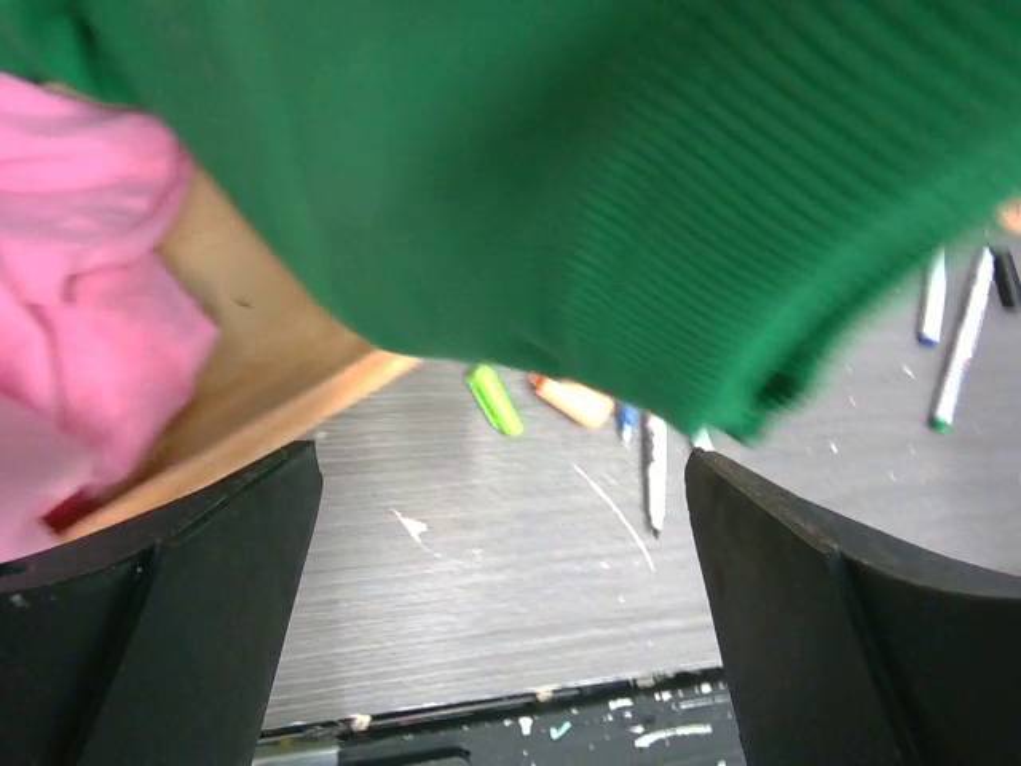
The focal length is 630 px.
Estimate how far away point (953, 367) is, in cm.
41.6
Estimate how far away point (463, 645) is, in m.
0.345
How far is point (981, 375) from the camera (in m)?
0.428
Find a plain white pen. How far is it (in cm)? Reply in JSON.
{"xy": [965, 335], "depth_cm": 41.7}
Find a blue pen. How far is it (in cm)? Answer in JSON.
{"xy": [632, 423], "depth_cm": 36.1}
